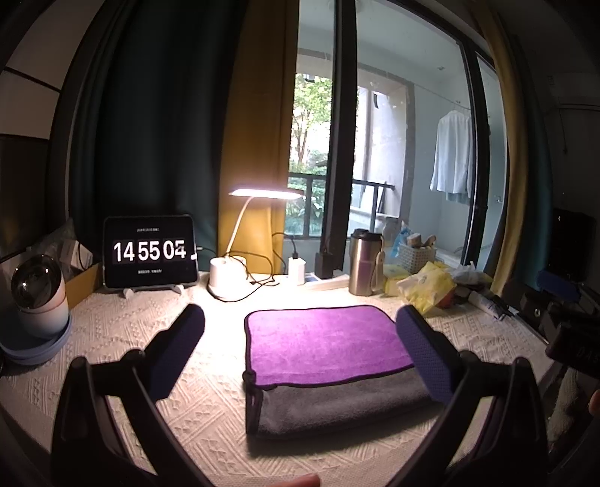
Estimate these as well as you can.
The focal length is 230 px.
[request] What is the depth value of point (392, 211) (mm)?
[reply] Close to 2386 millimeters.
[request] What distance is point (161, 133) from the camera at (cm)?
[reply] Looks like 45.5 centimeters.
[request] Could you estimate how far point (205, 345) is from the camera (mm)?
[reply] About 327 millimeters.
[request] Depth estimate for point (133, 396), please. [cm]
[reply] It's about 4.6 centimeters away.
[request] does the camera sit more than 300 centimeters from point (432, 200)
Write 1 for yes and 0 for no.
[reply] 0
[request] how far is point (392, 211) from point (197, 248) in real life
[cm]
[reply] 227.4 centimeters
